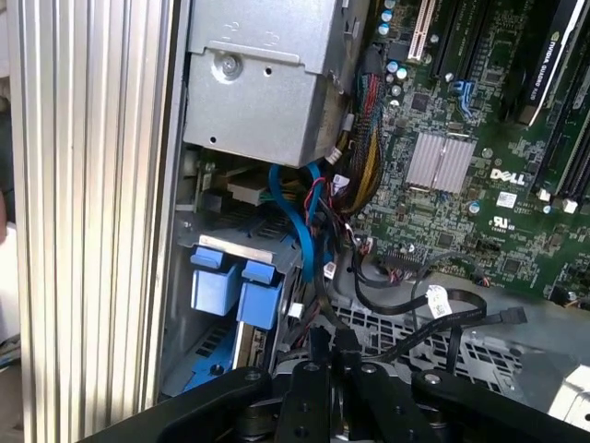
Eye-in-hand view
Seen from the camera, the point at [243, 236] lies at a depth of 217 millimeters.
The estimated depth of the point at [352, 319] from the camera is 335 millimeters.
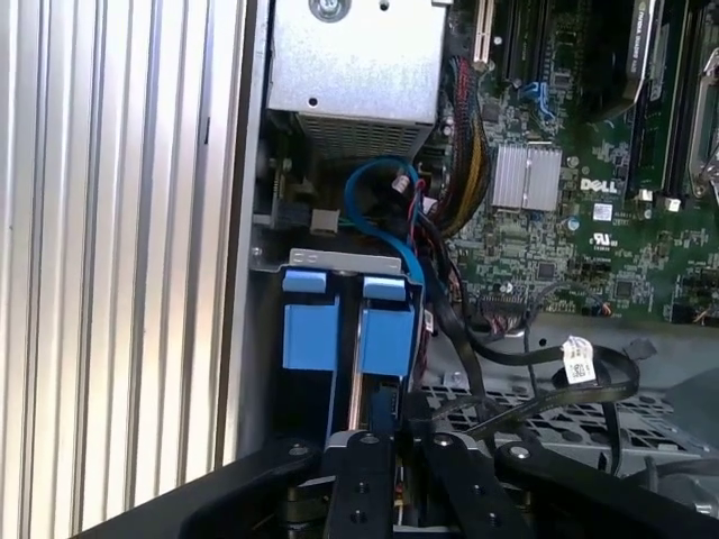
Seen from the camera, the point at [156, 428] lies at a depth of 339 millimeters.
The estimated depth of the disk at [387, 341] from the camera is 177 millimeters.
